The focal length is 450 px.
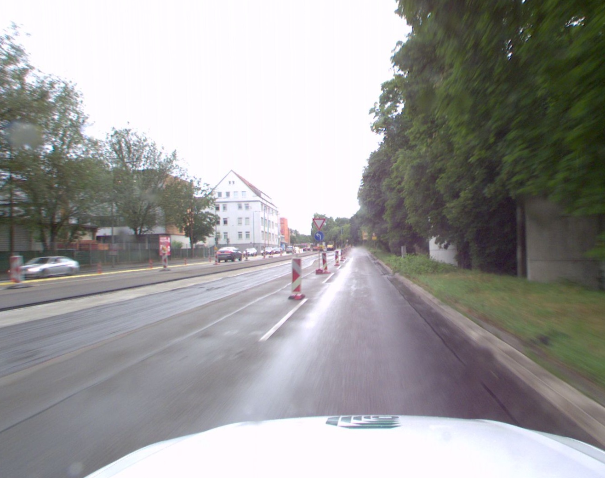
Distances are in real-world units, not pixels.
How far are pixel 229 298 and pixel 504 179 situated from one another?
952cm

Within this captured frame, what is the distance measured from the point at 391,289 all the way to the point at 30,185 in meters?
24.4

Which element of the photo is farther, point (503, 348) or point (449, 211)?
point (449, 211)

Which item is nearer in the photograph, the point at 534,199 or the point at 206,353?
the point at 206,353

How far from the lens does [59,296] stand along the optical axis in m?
15.0

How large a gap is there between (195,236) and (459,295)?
69.0 metres

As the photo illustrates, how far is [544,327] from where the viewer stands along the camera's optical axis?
6.46m

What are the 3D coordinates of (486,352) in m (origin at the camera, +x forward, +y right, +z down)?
(6.29, 2.74, 1.66)

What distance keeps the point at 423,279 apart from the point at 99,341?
38.0 ft

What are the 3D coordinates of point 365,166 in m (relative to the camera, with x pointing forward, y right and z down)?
(53.78, 7.91, -8.75)

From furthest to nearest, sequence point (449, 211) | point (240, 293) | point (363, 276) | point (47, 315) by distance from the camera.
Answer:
point (363, 276) → point (449, 211) → point (240, 293) → point (47, 315)

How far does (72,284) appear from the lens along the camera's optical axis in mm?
19528

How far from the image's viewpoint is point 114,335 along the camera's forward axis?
27.7 feet

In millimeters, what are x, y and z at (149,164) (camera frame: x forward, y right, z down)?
(59450, -18887, -9325)

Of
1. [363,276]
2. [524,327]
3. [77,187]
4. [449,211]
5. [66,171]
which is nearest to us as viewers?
[524,327]

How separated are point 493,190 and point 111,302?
12514mm

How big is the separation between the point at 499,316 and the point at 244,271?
24.0 m

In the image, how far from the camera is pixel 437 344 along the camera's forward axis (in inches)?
265

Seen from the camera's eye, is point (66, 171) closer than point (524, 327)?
No

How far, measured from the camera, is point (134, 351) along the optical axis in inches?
277

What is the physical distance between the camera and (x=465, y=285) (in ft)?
39.2

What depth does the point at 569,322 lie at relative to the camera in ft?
20.8

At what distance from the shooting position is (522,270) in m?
18.3
